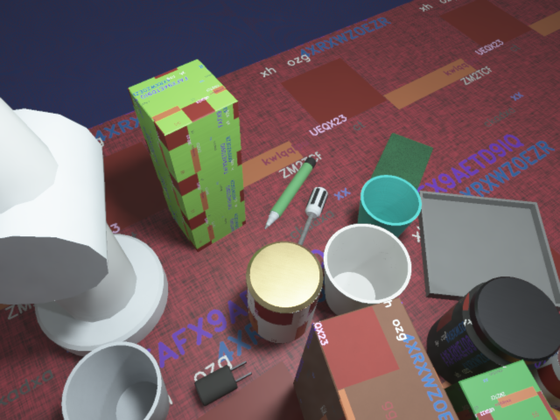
(1) Of the can at (x=283, y=290) and the tray at (x=482, y=244), which sits deeper in the scene?
Solution: the tray
(2) Measured from the camera, is the screwdriver at (x=313, y=209) farther than the spot at pixel (x=269, y=317)? True or false?
Solution: true
(3) Camera distance of the spot at pixel (x=335, y=279)? I need it in m.
Solution: 0.509 meters
